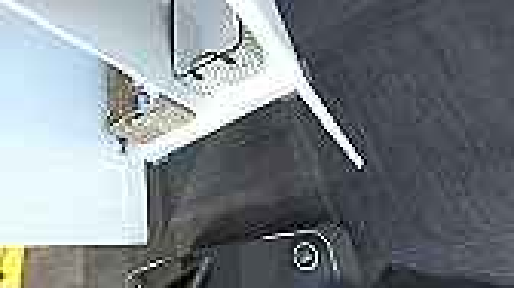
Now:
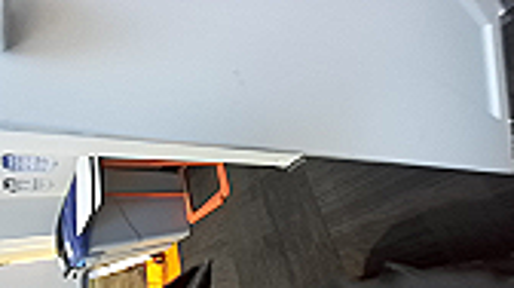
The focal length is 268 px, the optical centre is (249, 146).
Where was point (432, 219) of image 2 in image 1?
[240, 215]
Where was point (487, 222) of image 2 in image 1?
[268, 219]
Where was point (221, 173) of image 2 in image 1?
hidden
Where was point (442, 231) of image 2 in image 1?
[243, 224]
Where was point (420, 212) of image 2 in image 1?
[234, 210]
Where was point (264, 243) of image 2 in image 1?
hidden
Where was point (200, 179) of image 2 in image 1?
hidden
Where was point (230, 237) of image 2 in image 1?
hidden
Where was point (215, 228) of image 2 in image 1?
hidden
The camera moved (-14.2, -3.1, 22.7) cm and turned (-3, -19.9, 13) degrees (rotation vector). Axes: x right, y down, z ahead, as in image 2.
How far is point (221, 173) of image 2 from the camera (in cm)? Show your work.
Same point in image 1: hidden, so can't triangulate
Estimated depth ≈ 151.7 cm
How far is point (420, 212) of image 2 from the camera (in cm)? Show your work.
Same point in image 1: (234, 210)
Lens distortion: small
Without the rotation = (234, 210) rotated by (3, 19.9, -13) degrees = (342, 189)
Disparity in x = 342 - 420 = -78 px
Pixels from centre = 342 - 249 = 93 px
Depth = (focal length * move right - pixels from centre * move ahead) / disparity = (268 * (-14.2) - 93 * 22.7) / (-78) = (-3805.6 - 2111.1) / (-78) = -5916.7 / (-78) = 75.9 cm
